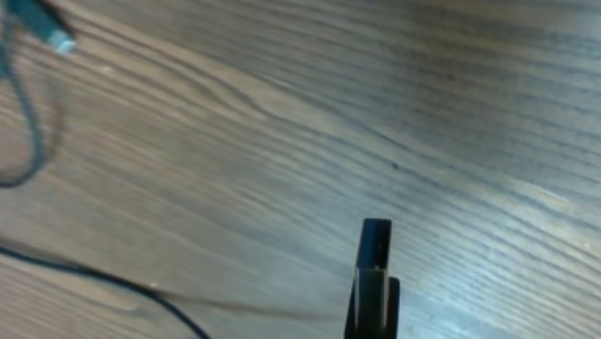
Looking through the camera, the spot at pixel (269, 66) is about 20.7 cm away.
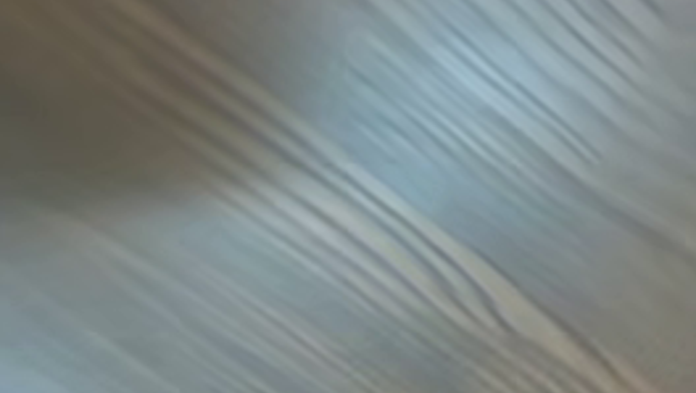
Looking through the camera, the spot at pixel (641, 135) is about 29.0 cm away.
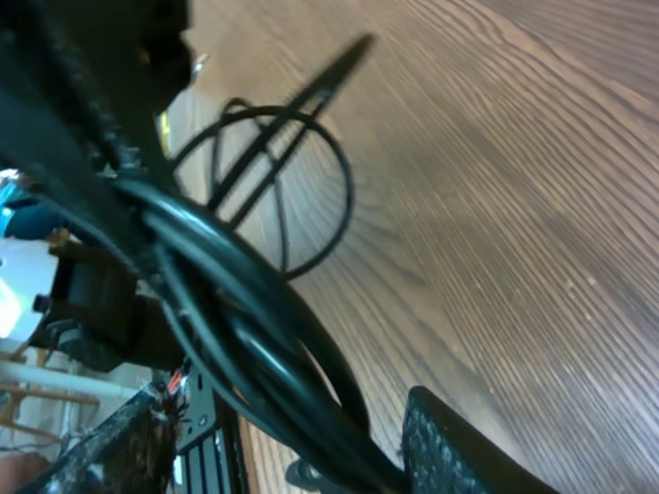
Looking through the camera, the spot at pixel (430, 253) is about 32.0 cm away.
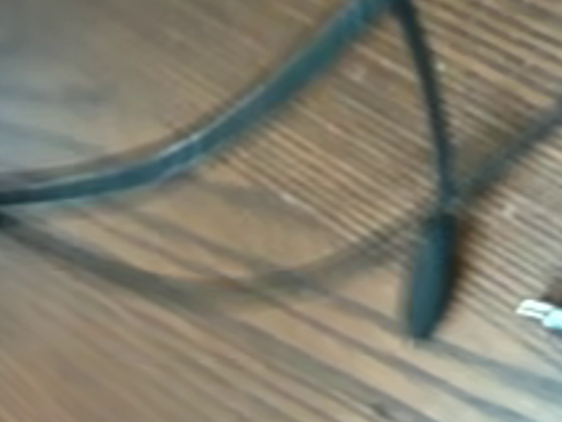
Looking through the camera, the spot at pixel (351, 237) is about 23.2 cm away.
